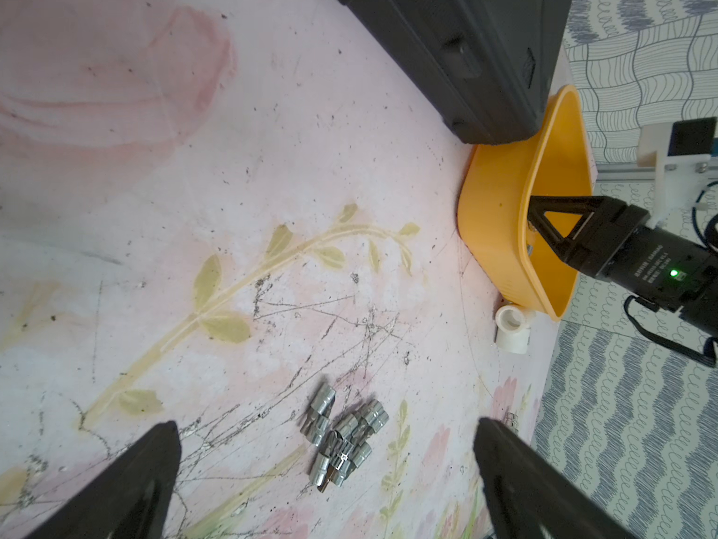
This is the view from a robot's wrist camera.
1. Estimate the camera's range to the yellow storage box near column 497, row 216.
About 0.29 m.
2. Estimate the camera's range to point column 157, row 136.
About 0.12 m.
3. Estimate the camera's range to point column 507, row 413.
About 0.56 m.
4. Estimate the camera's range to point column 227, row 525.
About 0.18 m.
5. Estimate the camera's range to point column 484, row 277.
About 0.40 m.
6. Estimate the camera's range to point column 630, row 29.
About 0.47 m.
